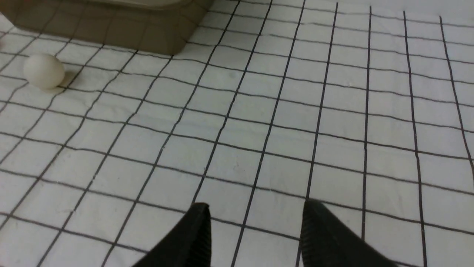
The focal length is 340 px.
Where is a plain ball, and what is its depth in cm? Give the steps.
Position in the image: (43, 68)
Edge pixels: (44, 53), (44, 89)
Apparent span = 89 - 53 = 36 px
Actual span ≈ 3.9 cm
Distance = focal length · actual span / apparent span = 340 · 3.9 / 36 = 36.8 cm
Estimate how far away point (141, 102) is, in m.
0.376
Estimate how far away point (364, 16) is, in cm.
49.3
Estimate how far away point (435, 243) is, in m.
0.278
